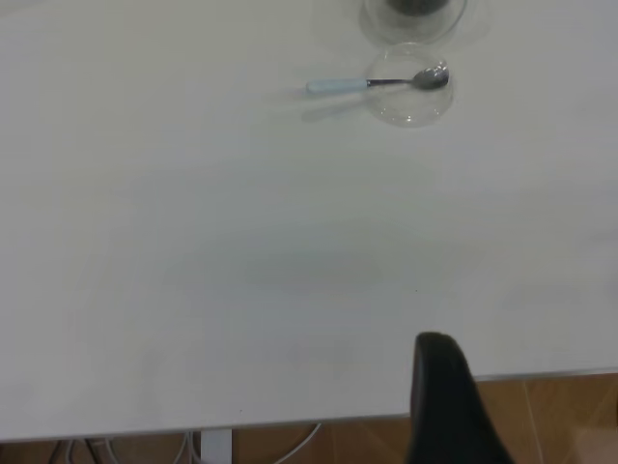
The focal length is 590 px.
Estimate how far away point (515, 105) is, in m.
0.56
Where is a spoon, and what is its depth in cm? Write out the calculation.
Position in the image: (435, 77)
Endpoints: (311, 94), (448, 74)
Span in pixels = √((448 - 311)² + (94 - 74)²) = 138 px
Real span ≈ 13.4 cm
Depth = focal length × real span / span in pixels = 590 × 13.4 / 138 = 57.3 cm
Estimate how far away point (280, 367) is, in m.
0.46
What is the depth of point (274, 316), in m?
0.48
